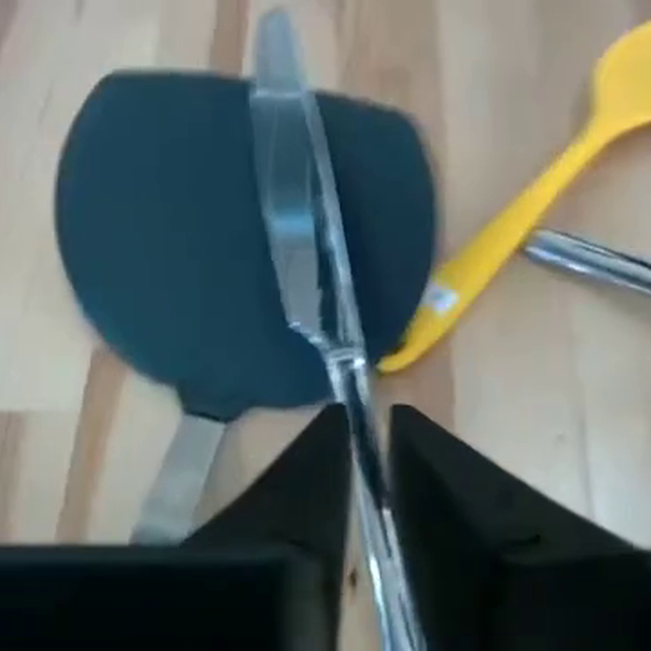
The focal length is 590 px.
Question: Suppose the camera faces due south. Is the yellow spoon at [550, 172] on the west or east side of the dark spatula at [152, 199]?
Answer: West

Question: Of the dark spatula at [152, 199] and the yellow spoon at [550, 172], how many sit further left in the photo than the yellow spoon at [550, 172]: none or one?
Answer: One

